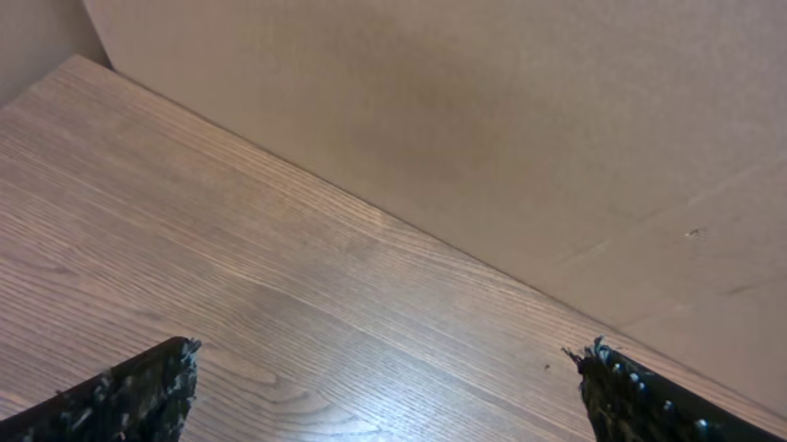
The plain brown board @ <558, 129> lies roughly 31.9 cm from the fingertips.
